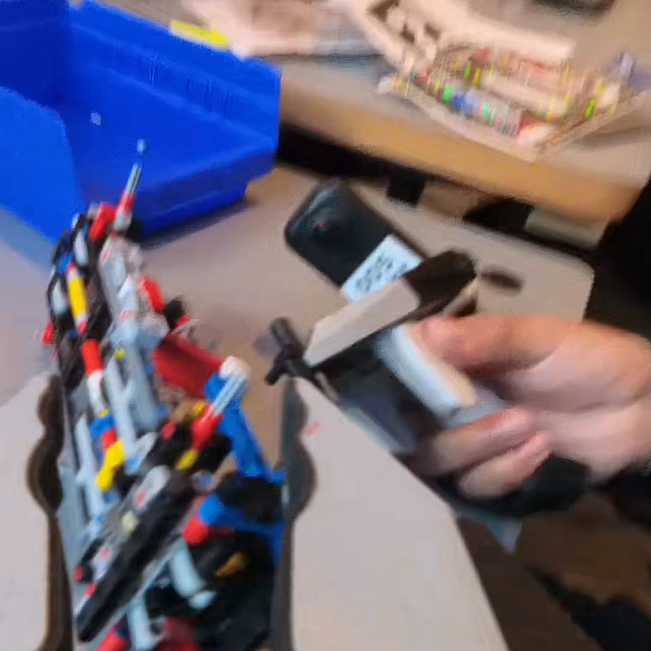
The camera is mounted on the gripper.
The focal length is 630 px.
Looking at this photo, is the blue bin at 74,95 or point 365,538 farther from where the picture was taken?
The blue bin at 74,95.
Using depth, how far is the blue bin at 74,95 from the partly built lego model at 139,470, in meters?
0.593 m.
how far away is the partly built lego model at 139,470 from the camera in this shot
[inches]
8.1 in.
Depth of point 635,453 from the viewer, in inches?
12.8 in.
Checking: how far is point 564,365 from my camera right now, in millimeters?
310 mm.
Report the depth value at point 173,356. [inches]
10.2 in.
